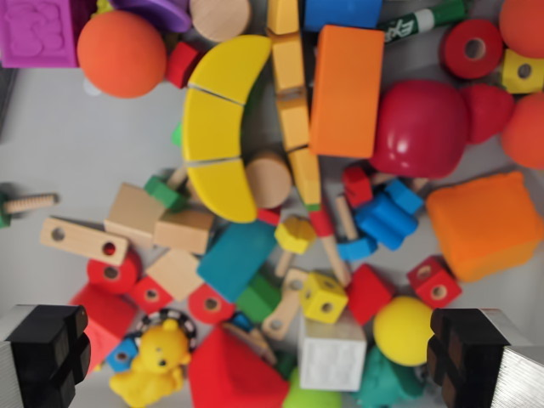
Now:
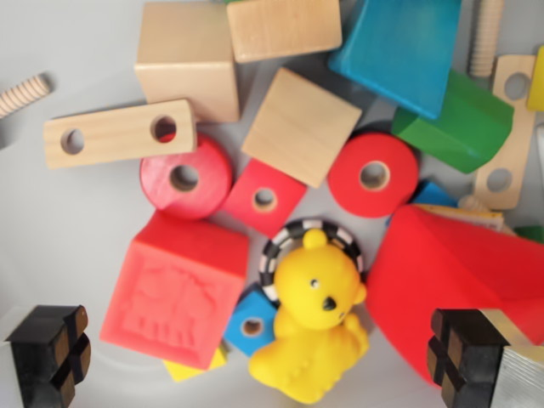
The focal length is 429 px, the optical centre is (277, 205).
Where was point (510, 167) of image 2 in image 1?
[283, 320]
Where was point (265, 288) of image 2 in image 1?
[136, 339]
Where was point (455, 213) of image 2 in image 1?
[244, 337]
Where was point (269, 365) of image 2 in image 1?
[120, 382]
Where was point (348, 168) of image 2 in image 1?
[199, 296]
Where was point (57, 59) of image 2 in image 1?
[66, 190]
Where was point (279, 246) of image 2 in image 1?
[151, 320]
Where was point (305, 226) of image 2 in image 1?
[169, 314]
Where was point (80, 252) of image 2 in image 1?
[38, 284]
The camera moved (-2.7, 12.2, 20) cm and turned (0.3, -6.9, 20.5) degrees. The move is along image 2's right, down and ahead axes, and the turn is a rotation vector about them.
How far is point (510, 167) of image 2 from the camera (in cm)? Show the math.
Same point in image 1: (283, 320)
Lens distortion: small
With the camera's turn undone = (283, 320) rotated by (-0.3, 6.9, -20.5) degrees = (375, 305)
Disparity in y = 305 - 167 = 138 px
Pixels from centre = 305 - 205 = 100 px
Depth = (focal length * move down - pixels from centre * move ahead) / disparity = (429 * 12.2 - 100 * 20) / 138 = (5233.8 - 2000) / 138 = 3233.8 / 138 = 23.4 cm
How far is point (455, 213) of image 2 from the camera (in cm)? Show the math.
Same point in image 1: (244, 337)
Lens distortion: small
With the camera's turn undone = (244, 337) rotated by (-0.3, 6.9, -20.5) degrees = (344, 334)
Disparity in y = 334 - 213 = 121 px
Pixels from centre = 334 - 205 = 129 px
Depth = (focal length * move down - pixels from centre * move ahead) / disparity = (429 * 12.2 - 129 * 20) / 121 = (5233.8 - 2580) / 121 = 2653.8 / 121 = 21.9 cm
